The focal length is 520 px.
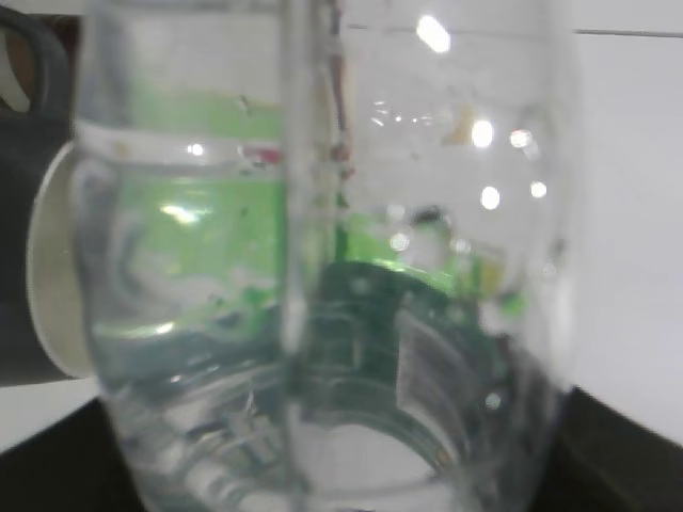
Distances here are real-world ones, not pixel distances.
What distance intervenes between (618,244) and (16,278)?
0.301m

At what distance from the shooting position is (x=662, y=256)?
0.298m

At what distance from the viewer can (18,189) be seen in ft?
0.415

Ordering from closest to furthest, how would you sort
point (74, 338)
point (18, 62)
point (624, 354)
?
point (74, 338), point (18, 62), point (624, 354)

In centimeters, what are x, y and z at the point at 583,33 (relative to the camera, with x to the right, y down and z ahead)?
(14.3, -12.1, 31.5)

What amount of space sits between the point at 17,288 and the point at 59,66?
0.067m

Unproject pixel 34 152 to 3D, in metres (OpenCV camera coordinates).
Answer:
(-0.077, -0.021, 0.132)

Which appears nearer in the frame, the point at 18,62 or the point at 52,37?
the point at 52,37

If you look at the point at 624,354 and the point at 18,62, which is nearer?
the point at 18,62

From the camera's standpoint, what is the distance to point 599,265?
1.020 feet

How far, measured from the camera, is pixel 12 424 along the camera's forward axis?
0.226 meters

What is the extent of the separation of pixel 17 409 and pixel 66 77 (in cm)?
15.5

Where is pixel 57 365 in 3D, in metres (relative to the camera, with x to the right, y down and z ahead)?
(-0.077, 0.035, 0.142)

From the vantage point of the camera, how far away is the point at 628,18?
30.9 centimetres

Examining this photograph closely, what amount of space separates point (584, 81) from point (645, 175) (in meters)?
0.066

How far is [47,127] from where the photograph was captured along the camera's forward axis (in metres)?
0.140

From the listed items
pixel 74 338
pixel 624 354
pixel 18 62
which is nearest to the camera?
pixel 74 338

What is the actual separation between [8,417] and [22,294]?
0.440 feet

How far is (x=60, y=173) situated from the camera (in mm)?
134

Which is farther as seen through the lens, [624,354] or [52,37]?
[624,354]

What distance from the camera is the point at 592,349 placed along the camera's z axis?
30.9 cm

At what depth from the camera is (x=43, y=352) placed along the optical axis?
0.137 meters

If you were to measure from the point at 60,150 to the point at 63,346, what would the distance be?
5.2cm
